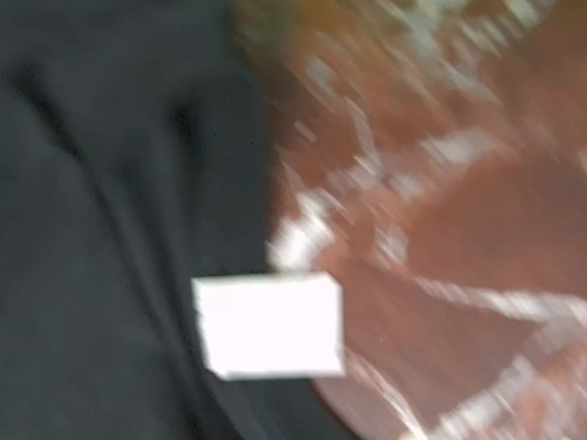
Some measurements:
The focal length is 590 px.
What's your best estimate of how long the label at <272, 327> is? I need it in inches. Roughly 2.0 in
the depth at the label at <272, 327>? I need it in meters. Roughly 0.214 m
